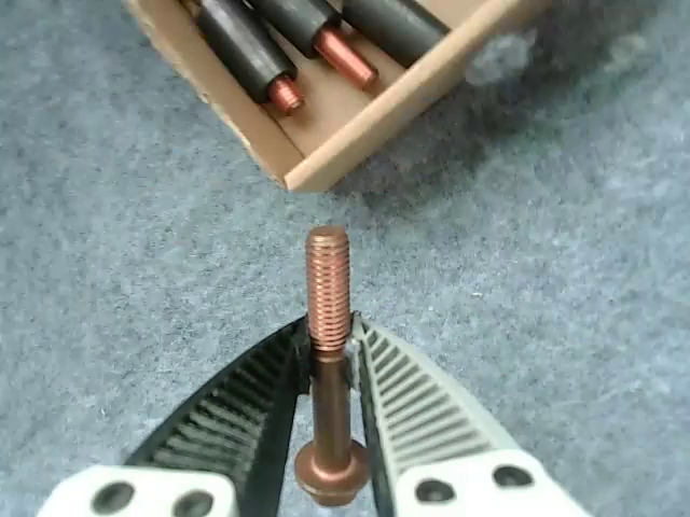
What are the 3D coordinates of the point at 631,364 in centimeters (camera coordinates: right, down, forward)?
(10.2, 3.8, 17.3)

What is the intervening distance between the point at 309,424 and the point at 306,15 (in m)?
0.152

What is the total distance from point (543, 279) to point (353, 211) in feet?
0.240

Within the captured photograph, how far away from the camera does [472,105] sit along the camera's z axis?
0.556ft

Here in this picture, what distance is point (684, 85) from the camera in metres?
0.157

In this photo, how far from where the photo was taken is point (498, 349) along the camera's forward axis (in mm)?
181

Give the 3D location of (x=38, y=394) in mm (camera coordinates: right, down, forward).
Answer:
(-139, 62, 220)

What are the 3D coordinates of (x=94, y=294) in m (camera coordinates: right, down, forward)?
(-0.107, 0.015, 0.208)

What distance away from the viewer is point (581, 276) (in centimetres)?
17.2

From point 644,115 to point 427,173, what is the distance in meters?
0.072

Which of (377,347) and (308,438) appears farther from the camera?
(308,438)

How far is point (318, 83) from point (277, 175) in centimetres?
5.6

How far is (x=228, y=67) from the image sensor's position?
0.555 ft

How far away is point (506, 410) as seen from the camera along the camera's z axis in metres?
0.184

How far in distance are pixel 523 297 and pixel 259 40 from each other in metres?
0.128

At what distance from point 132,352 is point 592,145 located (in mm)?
196

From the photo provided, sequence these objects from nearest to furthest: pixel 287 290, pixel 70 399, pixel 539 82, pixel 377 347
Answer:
pixel 377 347, pixel 539 82, pixel 287 290, pixel 70 399

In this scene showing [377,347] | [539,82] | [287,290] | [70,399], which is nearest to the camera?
[377,347]

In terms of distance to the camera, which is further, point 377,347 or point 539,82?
point 539,82

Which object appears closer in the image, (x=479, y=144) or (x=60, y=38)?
(x=479, y=144)

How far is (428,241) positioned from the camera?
180 mm

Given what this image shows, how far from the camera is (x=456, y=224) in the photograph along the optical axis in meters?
0.177

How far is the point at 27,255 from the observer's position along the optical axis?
21.1 cm
